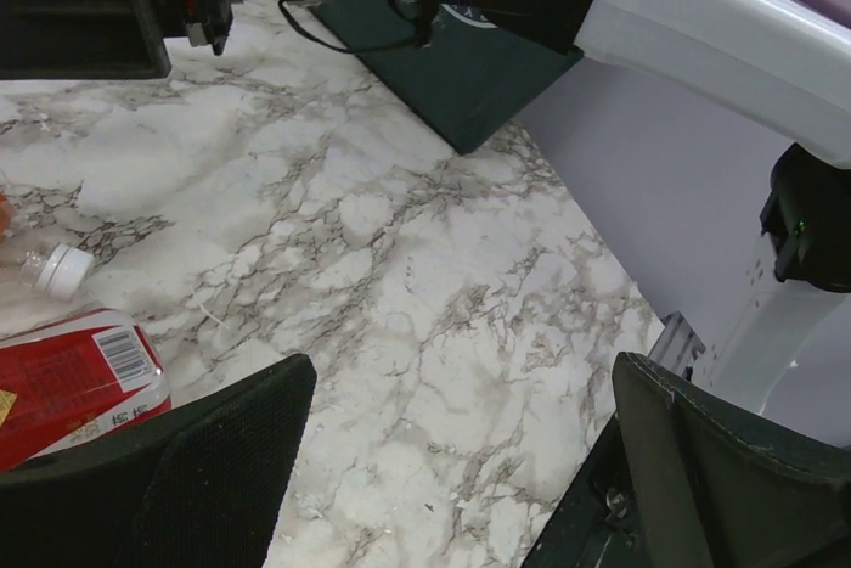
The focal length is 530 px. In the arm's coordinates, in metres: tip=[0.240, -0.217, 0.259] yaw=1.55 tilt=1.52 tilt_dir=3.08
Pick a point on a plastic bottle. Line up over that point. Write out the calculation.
Plastic bottle: at (11, 260)
Where the gripper would land: (208, 527)
Gap right in the image ≈ -0.148 m
Gap up in the image ≈ 0.126 m
Image right, in the arm's axes = (cos(yaw), sin(yaw)) = (cos(1.55), sin(1.55)) = (0.021, 1.000)
Image up, in the arm's axes = (-sin(yaw), cos(yaw)) = (-1.000, 0.021)
Move = gap right × image right + gap up × image up = -0.148 × (0.021, 1.000) + 0.126 × (-1.000, 0.021) = (-0.129, -0.145) m
New position = tip + move = (0.240, -0.217) + (-0.129, -0.145) = (0.111, -0.362) m
Distance to move = √((-0.129)² + (-0.145)²) = 0.194 m
Already lined up (within 0.02 m)? 0.194 ≥ 0.02, so no
